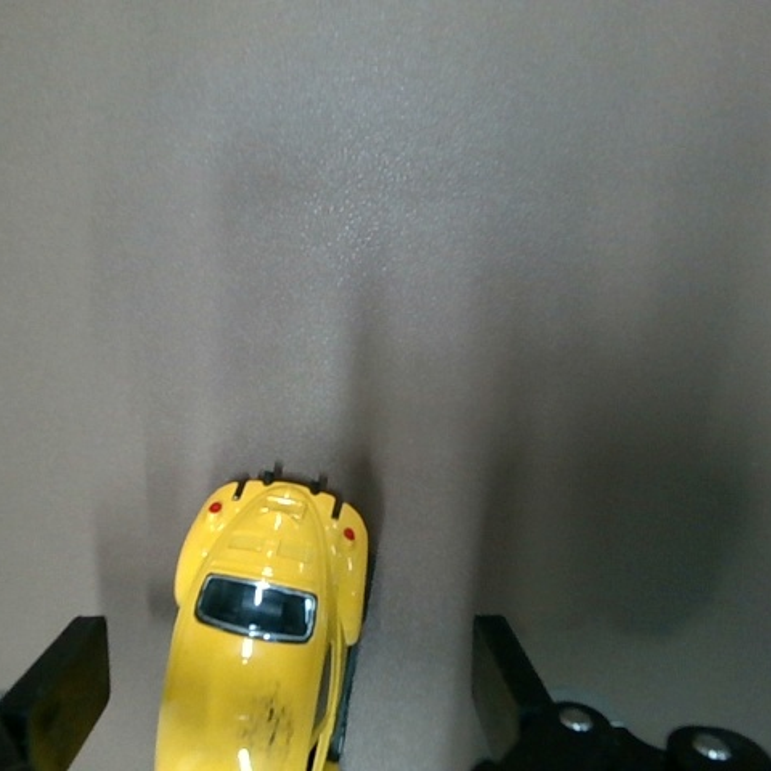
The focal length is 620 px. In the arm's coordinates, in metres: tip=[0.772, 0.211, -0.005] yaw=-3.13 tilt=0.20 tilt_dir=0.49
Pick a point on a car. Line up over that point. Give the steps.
Car: pixel (269, 635)
Where the gripper would land: (292, 627)
Offset right in the image ≈ 0.002 m
Offset up in the image ≈ 0.015 m
Image right, in the arm's axes = (cos(yaw), sin(yaw)) = (cos(-3.13), sin(-3.13)) = (-1.000, -0.012)
Image up, in the arm's axes = (-sin(yaw), cos(yaw)) = (0.012, -1.000)
Move = offset right * image right + offset up * image up = 0.002 * (-1.000, -0.012) + 0.015 * (0.012, -1.000) = (-0.002, -0.015) m
New position = tip + move = (0.772, 0.211) + (-0.002, -0.015) = (0.770, 0.196) m
Distance to move = sqrt((-0.002)^2 + (-0.015)^2) = 0.015 m
Already lined up (within 0.02 m)? 0.015 < 0.02, so yes
